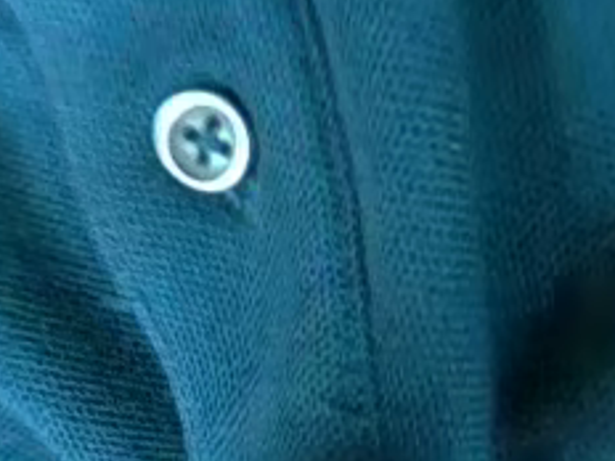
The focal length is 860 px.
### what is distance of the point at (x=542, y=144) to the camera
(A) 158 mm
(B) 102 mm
B

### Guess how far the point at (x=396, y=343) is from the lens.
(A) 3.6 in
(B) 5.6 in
A

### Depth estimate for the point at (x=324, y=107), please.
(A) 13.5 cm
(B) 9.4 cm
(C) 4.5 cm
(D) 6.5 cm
B

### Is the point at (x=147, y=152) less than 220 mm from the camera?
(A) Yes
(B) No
A

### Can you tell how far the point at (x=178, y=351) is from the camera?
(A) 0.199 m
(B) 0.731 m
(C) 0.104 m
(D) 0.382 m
C

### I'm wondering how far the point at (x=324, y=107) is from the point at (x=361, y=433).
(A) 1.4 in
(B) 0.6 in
A

